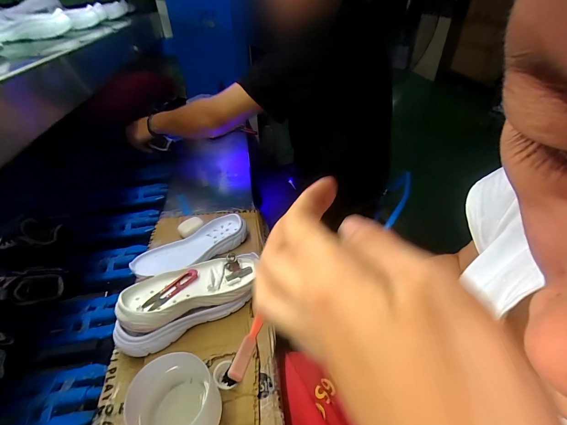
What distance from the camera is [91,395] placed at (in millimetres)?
441

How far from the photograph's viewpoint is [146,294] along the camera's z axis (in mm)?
450

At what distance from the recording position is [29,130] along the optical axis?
77.0 cm

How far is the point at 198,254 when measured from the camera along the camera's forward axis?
59.1 cm

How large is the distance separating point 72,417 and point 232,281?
0.981ft

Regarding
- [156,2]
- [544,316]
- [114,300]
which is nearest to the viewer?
[544,316]

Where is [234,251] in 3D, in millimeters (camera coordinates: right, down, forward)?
(-108, 85, 626)

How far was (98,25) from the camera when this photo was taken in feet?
2.65

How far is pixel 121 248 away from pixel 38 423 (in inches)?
14.27

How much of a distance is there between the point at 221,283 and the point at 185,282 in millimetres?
59

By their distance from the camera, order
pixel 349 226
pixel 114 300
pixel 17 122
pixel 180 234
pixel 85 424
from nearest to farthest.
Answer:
pixel 349 226 < pixel 85 424 < pixel 114 300 < pixel 180 234 < pixel 17 122

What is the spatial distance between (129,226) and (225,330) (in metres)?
0.47

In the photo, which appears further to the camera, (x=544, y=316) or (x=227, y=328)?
(x=227, y=328)

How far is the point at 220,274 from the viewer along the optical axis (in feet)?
1.69

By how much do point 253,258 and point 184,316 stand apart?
158 millimetres

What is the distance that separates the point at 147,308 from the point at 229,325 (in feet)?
0.44

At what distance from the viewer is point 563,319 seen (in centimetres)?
17.7

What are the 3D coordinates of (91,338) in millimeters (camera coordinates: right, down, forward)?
(-352, 232, 523)

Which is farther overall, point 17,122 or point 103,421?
point 17,122

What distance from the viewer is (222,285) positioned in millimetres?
494

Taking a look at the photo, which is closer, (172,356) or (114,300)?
(172,356)

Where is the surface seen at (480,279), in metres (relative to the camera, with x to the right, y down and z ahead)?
(0.175, 0.060, 0.254)

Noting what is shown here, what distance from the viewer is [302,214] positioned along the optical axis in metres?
0.13
